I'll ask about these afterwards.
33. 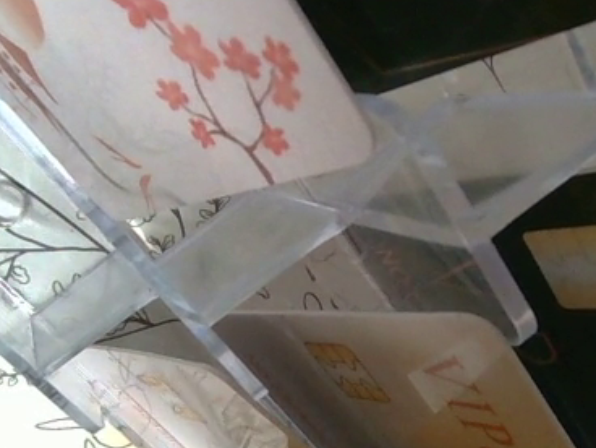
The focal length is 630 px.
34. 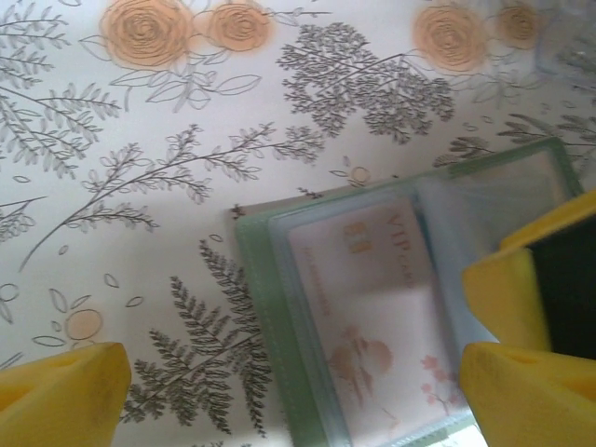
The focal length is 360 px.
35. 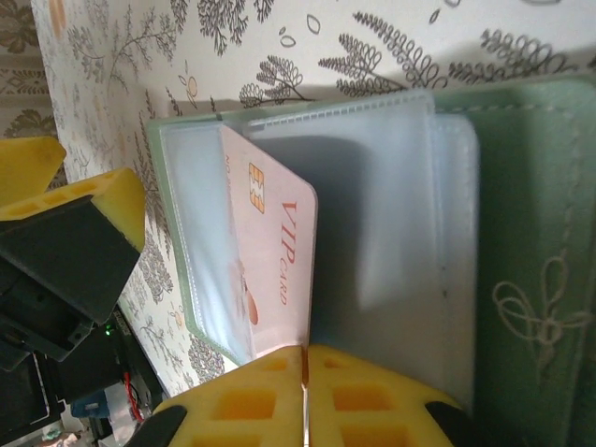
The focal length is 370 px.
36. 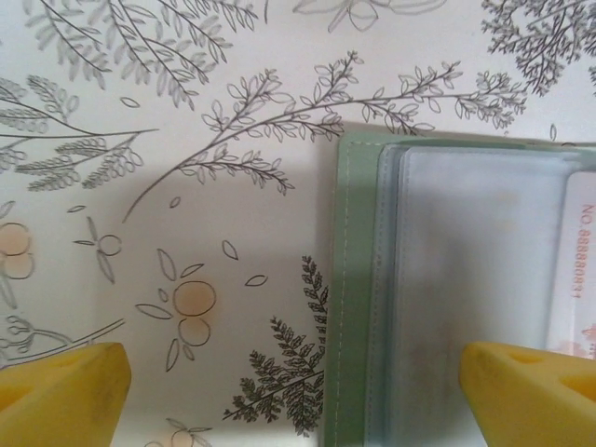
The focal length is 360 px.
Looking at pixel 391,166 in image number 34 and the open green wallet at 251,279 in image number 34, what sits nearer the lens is the open green wallet at 251,279 in image number 34.
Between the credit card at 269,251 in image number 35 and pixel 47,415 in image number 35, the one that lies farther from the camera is pixel 47,415 in image number 35.
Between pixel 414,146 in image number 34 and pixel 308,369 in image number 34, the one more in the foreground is pixel 308,369 in image number 34.
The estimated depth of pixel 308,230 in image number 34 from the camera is 14.3 centimeters.
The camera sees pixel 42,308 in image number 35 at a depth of 14.7 centimeters.
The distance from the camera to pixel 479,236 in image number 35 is 6.1 centimeters.
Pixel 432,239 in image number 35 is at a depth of 6.5 centimeters.
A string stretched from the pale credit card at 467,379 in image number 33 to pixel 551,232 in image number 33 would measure 1.7 centimeters.
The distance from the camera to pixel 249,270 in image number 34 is 13.7 centimeters.
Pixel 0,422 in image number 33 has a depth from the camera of 11.9 centimeters.
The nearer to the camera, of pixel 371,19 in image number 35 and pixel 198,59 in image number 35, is pixel 371,19 in image number 35.
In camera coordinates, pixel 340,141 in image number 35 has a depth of 7.7 centimeters.
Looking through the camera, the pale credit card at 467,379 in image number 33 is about 6.3 centimeters away.
